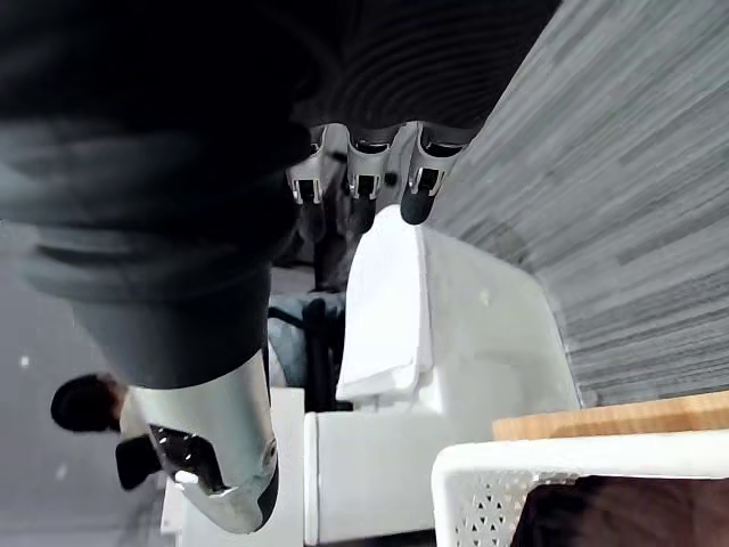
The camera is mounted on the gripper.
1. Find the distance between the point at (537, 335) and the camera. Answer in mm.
The camera is 801 mm from the point at (537, 335).
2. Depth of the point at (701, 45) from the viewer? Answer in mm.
Close to 612 mm.
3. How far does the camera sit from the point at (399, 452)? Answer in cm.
About 52.7 cm from the camera.
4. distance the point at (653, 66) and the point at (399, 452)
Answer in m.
About 0.911 m, straight-line.
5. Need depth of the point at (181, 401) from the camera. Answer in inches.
Estimated at 2.5 in.
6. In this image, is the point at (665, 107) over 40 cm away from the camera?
yes
